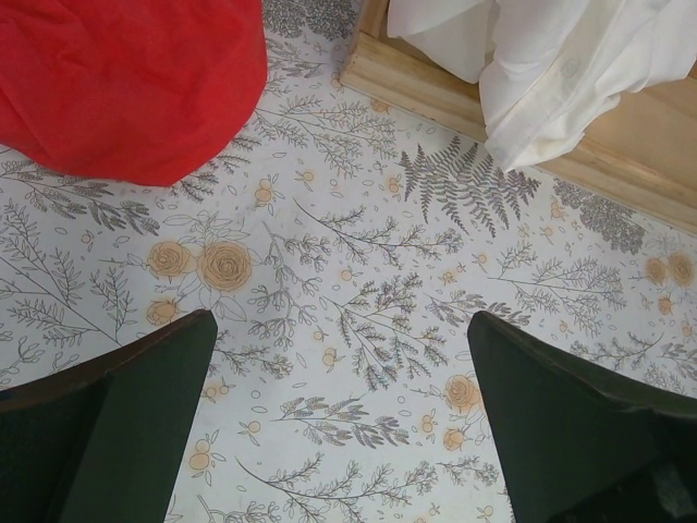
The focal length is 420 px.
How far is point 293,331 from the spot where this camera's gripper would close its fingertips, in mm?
187

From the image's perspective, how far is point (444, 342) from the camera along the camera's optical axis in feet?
1.205

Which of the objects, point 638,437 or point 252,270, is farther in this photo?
point 252,270

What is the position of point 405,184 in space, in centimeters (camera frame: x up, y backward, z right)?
(7.5, -38.7, 4.9)

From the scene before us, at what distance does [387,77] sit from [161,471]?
34.4 cm

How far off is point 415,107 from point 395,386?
9.92 inches

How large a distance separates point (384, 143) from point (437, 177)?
5.9 cm

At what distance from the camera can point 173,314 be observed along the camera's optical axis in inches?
12.01

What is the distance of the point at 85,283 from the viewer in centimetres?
29.2

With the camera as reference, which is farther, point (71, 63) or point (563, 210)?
point (563, 210)

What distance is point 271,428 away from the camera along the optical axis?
0.310 meters

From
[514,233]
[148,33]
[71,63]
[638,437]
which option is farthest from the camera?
[514,233]

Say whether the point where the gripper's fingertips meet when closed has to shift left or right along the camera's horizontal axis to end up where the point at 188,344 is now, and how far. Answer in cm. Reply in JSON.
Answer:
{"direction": "left", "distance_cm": 4.5}

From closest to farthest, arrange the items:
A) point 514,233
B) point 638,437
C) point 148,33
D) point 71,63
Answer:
point 638,437, point 71,63, point 148,33, point 514,233

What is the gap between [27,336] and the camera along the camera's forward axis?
27.5cm

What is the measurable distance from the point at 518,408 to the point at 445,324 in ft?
0.871

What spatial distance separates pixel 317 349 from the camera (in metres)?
0.332

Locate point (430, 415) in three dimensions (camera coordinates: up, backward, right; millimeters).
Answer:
(-123, -350, 66)

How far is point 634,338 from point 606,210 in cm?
13.8

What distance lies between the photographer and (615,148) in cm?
47.2

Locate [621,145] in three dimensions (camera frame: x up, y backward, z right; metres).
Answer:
(0.138, -0.477, 0.307)

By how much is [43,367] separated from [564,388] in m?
0.312

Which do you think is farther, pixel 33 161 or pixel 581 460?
pixel 33 161

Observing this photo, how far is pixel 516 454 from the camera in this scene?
111 millimetres

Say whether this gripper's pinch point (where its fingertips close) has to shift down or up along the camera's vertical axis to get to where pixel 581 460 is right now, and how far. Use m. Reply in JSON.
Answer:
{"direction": "down", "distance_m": 0.018}

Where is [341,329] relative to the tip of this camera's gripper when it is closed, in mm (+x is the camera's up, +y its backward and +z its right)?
(-32, -192, -4)

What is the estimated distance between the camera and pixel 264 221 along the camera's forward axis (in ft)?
1.114
